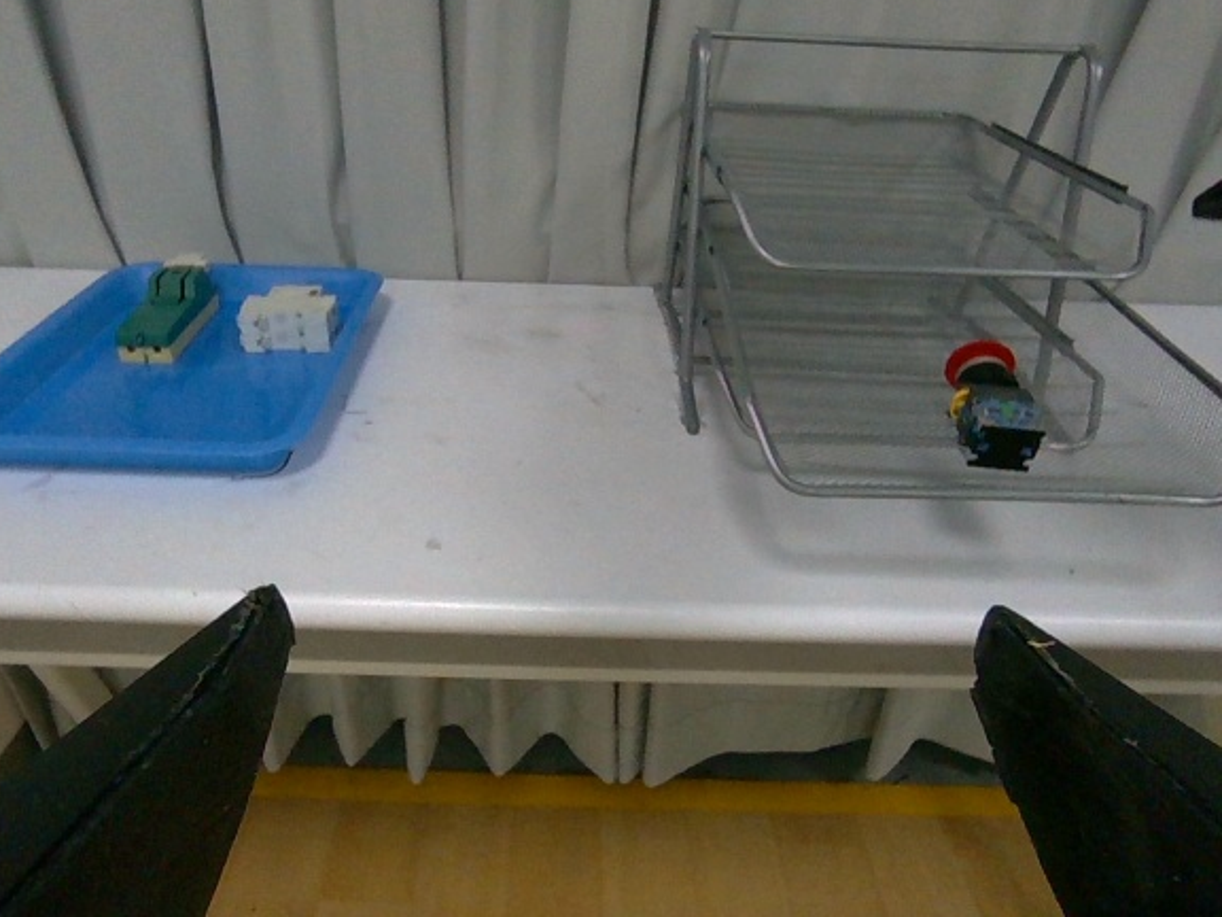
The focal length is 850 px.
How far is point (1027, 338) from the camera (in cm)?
63.7
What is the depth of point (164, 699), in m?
0.08
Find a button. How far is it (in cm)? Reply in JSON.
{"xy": [987, 410], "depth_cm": 43.9}
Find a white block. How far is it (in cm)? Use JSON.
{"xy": [283, 319], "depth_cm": 69.7}
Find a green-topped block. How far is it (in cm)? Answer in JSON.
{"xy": [170, 308], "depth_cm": 70.9}
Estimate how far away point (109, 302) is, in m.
0.75
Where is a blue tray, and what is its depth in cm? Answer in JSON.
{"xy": [98, 410], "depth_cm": 62.6}
